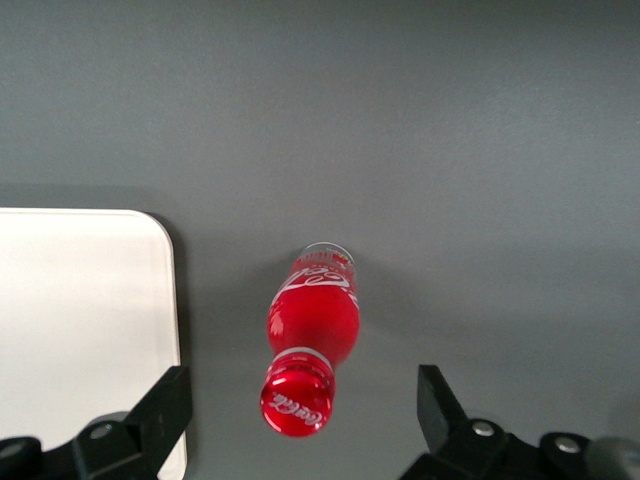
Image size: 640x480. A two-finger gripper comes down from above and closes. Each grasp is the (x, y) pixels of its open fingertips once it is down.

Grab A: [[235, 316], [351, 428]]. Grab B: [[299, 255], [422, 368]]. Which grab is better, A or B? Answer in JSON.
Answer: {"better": "A", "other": "misses"}

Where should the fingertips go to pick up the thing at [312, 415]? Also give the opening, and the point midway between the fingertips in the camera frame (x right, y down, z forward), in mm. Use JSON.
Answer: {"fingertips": [[247, 356], [357, 376]], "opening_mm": 51, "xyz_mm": [-10, 57, 175]}

